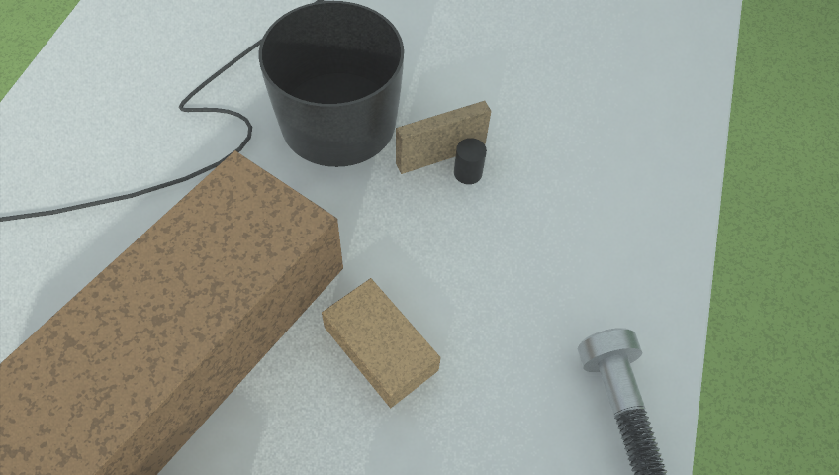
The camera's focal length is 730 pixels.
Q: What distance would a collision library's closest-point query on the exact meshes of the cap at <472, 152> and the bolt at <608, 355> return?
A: about 149 mm
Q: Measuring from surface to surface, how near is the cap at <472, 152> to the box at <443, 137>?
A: about 6 mm
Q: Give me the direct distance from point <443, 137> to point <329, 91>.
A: about 111 mm
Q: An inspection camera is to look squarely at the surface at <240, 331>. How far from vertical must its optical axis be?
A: about 90 deg
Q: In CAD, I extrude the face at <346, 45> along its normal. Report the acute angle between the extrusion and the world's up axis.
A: about 85 deg
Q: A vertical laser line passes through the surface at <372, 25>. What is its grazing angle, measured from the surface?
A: about 3 deg
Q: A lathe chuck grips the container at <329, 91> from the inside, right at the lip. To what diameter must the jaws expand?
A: about 97 mm
